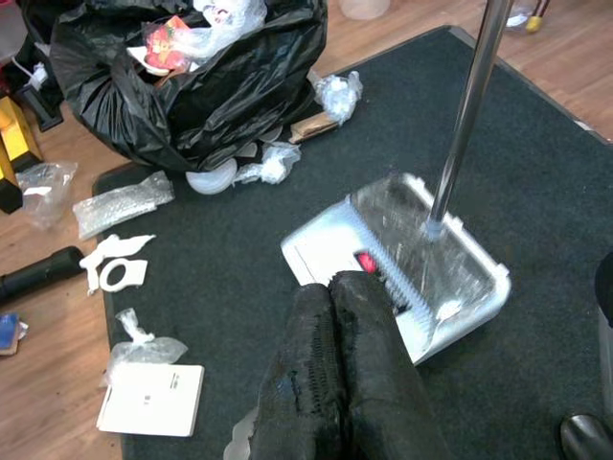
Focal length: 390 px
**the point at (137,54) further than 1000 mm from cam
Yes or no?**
No

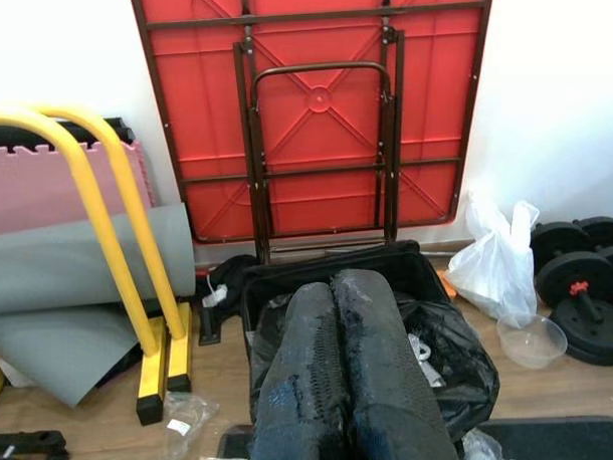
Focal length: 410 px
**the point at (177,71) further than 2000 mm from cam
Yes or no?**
No

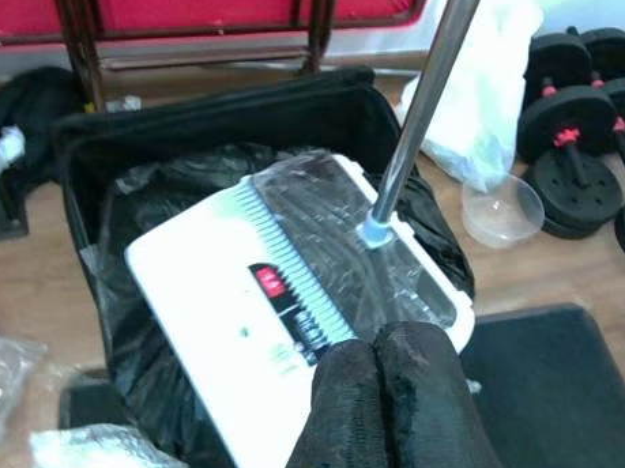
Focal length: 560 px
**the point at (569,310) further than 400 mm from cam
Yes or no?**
Yes

